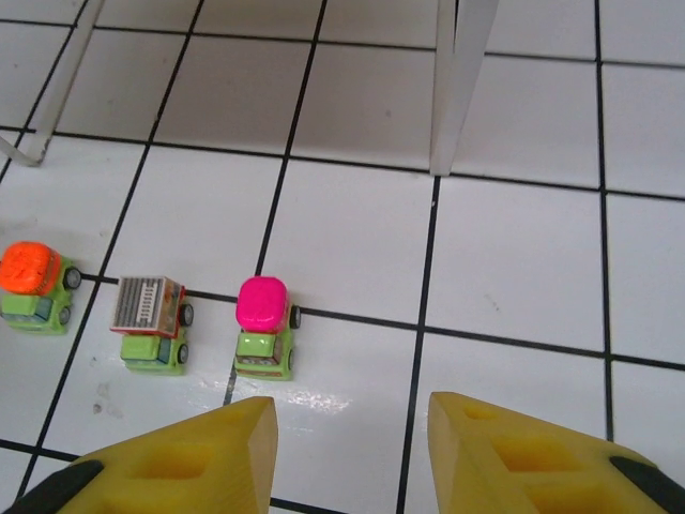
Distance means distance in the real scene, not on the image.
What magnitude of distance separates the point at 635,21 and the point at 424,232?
0.222m

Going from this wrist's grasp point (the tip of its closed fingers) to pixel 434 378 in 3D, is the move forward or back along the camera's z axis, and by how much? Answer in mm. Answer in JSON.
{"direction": "forward", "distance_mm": 135}

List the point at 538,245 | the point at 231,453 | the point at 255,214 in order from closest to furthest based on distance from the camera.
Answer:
the point at 231,453, the point at 538,245, the point at 255,214

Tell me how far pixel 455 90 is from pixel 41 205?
0.276 metres

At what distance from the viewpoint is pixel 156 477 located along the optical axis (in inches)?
2.46

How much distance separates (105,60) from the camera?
32.3 cm

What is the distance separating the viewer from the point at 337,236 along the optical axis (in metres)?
0.260

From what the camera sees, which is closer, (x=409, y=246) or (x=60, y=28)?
(x=409, y=246)

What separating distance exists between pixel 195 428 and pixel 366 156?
9.03 inches

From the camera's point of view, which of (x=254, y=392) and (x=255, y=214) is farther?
(x=255, y=214)

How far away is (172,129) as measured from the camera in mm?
297

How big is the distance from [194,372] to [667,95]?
34.5 centimetres

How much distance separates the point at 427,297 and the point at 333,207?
8.1cm

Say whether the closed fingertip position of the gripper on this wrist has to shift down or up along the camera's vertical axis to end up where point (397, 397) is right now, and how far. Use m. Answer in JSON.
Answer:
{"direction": "down", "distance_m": 0.039}

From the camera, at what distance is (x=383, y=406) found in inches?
8.87

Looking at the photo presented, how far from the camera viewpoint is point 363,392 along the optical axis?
0.228 meters

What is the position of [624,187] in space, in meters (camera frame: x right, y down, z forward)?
(0.172, -0.045, 0.256)

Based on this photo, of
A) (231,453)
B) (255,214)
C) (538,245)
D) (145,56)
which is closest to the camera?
(231,453)

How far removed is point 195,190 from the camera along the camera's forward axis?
0.915ft

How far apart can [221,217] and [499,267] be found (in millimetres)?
174

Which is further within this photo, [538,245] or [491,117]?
[491,117]

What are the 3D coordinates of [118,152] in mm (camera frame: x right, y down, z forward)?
(-157, -76, 294)

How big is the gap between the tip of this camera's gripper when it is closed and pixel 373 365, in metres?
0.142

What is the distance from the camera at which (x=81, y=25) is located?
336 millimetres

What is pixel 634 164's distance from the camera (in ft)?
0.853

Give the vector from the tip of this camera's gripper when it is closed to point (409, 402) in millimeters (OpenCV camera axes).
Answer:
(34, 41, 132)

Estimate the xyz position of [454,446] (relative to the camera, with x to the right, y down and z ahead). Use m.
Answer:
(0.019, 0.031, 0.071)
